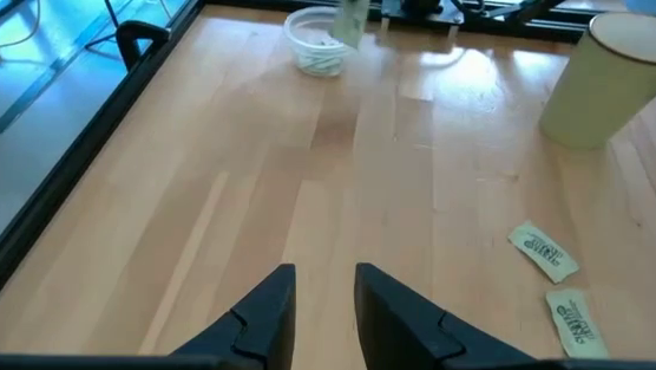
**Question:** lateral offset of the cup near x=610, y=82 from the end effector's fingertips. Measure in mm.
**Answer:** 310 mm to the right

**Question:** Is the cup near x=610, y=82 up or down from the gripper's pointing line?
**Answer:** up

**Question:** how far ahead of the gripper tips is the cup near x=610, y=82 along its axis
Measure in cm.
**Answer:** 30.7 cm

